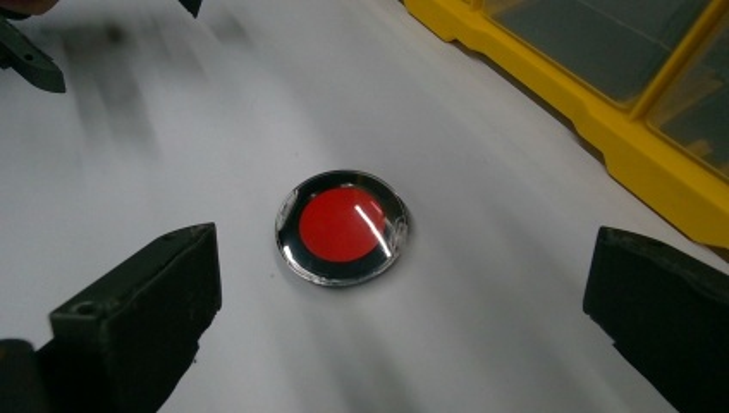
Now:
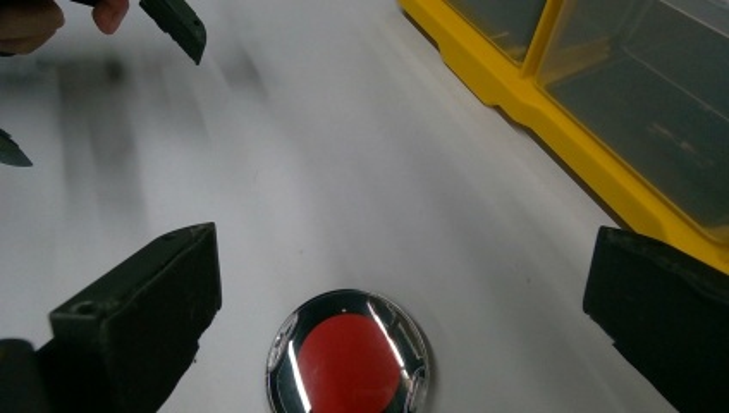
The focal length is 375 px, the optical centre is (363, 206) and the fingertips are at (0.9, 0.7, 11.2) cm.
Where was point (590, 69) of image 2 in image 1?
[529, 1]
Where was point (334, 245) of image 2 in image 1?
[325, 146]
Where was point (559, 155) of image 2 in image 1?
[507, 70]
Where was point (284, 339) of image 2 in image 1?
[288, 209]
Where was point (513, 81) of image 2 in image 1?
[464, 14]
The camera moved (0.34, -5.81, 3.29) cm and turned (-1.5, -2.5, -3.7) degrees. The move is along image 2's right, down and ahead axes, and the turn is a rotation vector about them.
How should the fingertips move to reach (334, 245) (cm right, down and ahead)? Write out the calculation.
In image 1: (325, 146)
Lens distortion: small
Corrected for the turn = (325, 146) rotated by (1.5, 2.5, 3.7) degrees = (346, 134)
Parallax in y = 134 - 245 = -111 px
Pixels from centre = 134 - 206 = -72 px
Depth = (focal length × move down - pixels from centre × move ahead) / parallax = (375 × (-5.81) - (-72) × 3.29) / (-111) = (-2178.75 - (-236.88)) / (-111) = -1941.87 / (-111) = 17.5 cm
Right of the camera = (x - centre x) × depth / focal length = (334 - 363) × 17.5 / 375 = -1.4 cm
Down from the camera = (y - centre y) × depth / focal length = (245 - 206) × 17.5 / 375 = 1.8 cm
Offset = (right, down, depth) - fingertips = (-1.4, 1.8, 17.5) - (0.9, 0.7, 11.2) = (-2.3, 1.1, 6.3) cm
Would closing now pinch that exact spot? no
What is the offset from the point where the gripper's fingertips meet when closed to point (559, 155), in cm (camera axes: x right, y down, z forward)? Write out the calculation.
In image 1: (507, 70)
Lens distortion: small
Corrected for the turn = (507, 70) rotated by (1.5, 2.5, 3.7) degrees = (537, 67)
Parallax in y = 67 - 155 = -88 px
Pixels from centre = 67 - 206 = -139 px
Depth = (focal length × move down - pixels from centre × move ahead) / parallax = (375 × (-5.81) - (-139) × 3.29) / (-88) = (-2178.75 - (-457.31)) / (-88) = -1721.44 / (-88) = 19.6 cm
Right of the camera = (x - centre x) × depth / focal length = (559 - 363) × 19.6 / 375 = 10.2 cm
Down from the camera = (y - centre y) × depth / focal length = (155 - 206) × 19.6 / 375 = -2.7 cm
Offset = (right, down, depth) - fingertips = (10.2, -2.7, 19.6) - (0.9, 0.7, 11.2) = (9.3, -3.4, 8.4) cm
Would closing now pinch that exact spot? no
